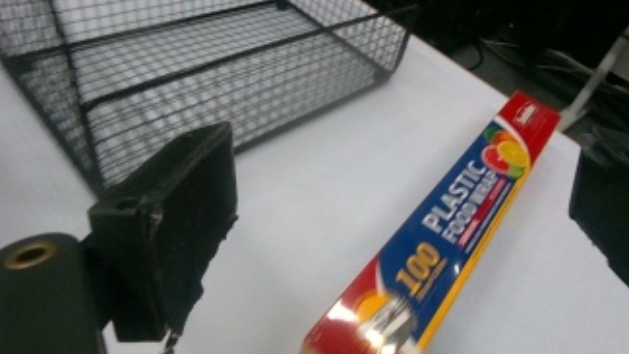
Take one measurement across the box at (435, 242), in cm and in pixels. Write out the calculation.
Physical span ≈ 5.1 cm
Edges: (408, 218), (469, 271)
Apparent span = √((469 − 408)² + (271 − 218)²) = 81 px
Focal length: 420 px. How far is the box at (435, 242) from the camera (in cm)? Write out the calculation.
Depth = focal length × physical span / apparent span = 420 × 5.1 / 81 = 26.4 cm
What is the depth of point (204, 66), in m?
0.277
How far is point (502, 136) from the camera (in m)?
0.379
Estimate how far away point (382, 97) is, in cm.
46.7
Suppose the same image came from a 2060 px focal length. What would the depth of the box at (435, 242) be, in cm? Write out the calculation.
Depth = focal length × physical span / apparent span = 2060 × 5.1 / 81 = 129.7 cm
